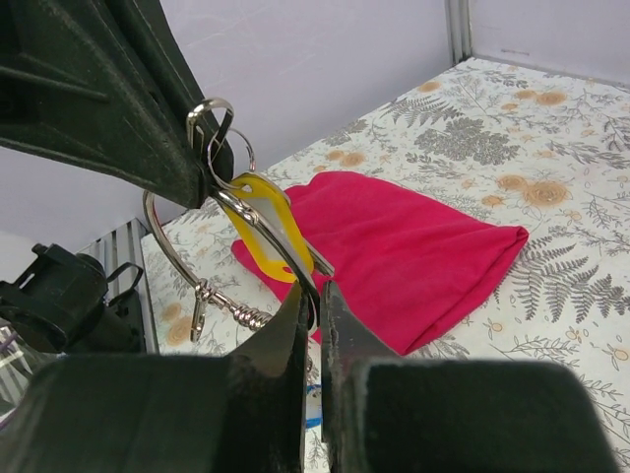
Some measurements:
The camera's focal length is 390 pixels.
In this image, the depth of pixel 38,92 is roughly 11.4 cm.
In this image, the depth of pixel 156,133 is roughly 10.2 cm.
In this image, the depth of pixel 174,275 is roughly 53.9 cm.
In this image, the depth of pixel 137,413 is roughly 3.1 cm.
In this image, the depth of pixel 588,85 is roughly 55.4 cm.
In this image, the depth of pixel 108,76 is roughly 9.8 cm.
